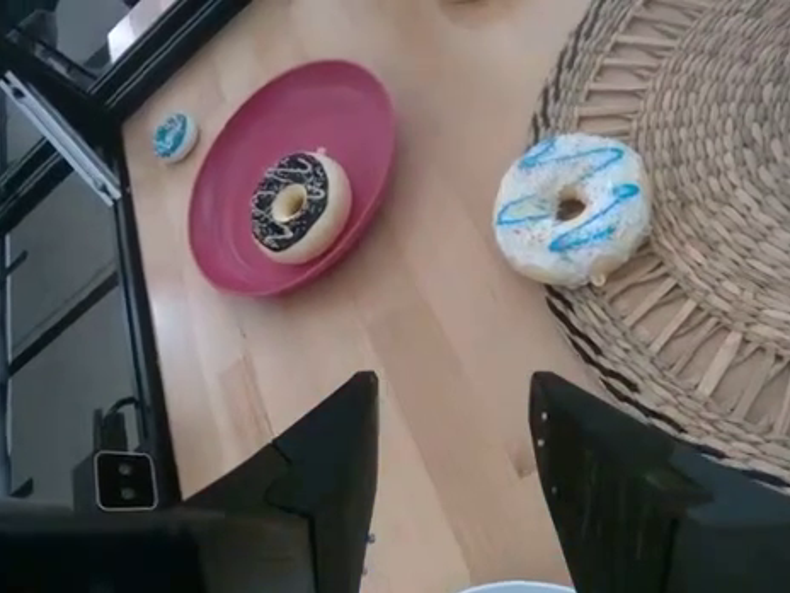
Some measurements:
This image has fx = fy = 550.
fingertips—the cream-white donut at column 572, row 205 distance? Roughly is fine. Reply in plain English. Straight-line range from the fingertips to the cream-white donut at column 572, row 205: 21 centimetres.
